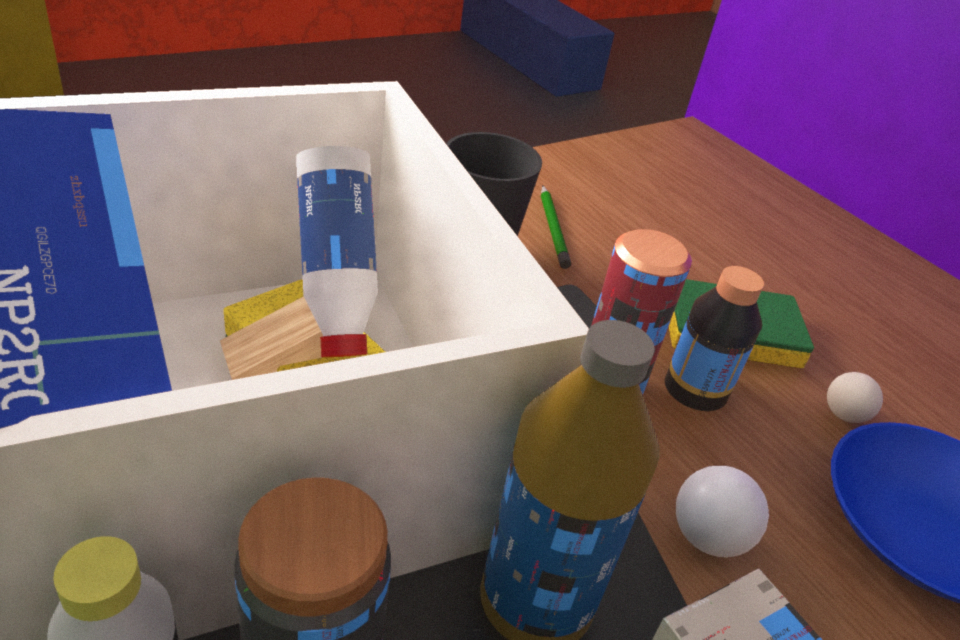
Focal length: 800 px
**Given 0.56 m, is the jar @ (313, 564) nearer the camera than that? Format: JSON**
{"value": true}

**Given 0.53 m, is the bottle @ (572, 491) nearer the camera than that? Format: JSON**
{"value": true}

**Given 0.2 m, is the surface at (93, 178) nearer the camera than that? Format: JSON**
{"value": false}

